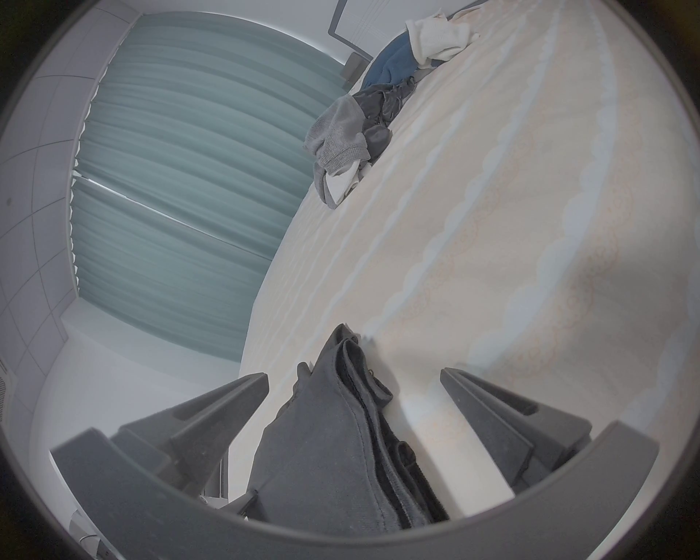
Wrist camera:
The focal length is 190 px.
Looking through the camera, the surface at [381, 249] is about 0.19 metres away.
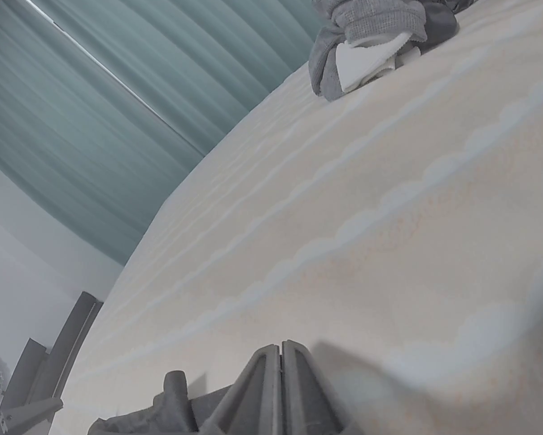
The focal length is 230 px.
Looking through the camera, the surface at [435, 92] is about 0.14 metres away.
